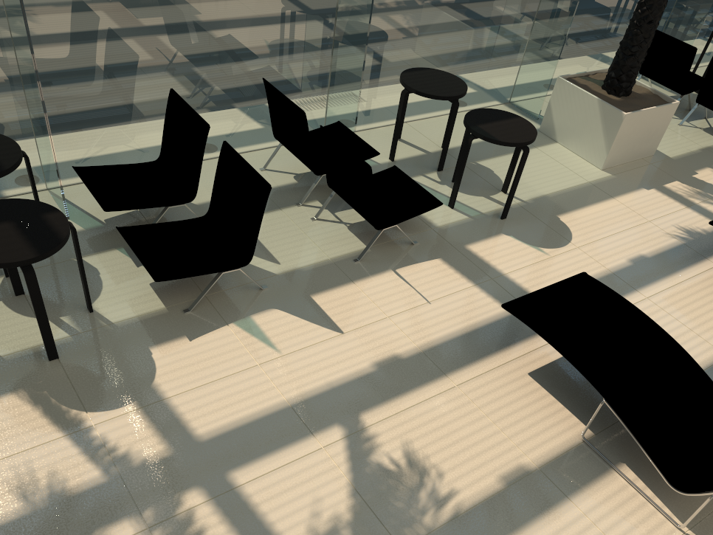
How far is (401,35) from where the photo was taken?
7.13 m

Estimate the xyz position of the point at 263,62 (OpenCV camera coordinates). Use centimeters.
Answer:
(-85, -185, 635)

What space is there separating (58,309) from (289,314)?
1.63m

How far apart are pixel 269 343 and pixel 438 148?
3702 mm

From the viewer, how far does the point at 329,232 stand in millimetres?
5816

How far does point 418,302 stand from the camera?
205 inches

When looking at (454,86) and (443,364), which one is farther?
(454,86)

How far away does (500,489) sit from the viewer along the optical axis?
3.81 meters

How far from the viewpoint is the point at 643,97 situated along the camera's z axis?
773cm

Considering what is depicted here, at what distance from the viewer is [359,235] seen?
5852 millimetres

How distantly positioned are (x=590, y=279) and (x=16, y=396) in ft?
13.5

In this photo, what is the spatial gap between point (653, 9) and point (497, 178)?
231 centimetres

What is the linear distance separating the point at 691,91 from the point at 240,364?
7717mm

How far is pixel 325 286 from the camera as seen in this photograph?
5.20 metres

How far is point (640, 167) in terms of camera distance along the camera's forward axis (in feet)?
25.5

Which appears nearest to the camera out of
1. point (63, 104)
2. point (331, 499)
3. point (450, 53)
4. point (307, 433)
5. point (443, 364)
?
point (331, 499)

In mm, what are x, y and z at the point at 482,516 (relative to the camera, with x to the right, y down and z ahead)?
(752, 1466, 3638)

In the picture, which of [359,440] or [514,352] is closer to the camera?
[359,440]

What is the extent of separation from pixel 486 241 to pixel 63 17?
3.82 metres

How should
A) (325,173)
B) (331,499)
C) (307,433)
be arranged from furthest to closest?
(325,173) > (307,433) > (331,499)

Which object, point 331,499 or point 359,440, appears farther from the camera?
point 359,440

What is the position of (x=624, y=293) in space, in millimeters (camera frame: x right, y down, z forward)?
(2356, 230, 5700)

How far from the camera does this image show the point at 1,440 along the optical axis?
363cm
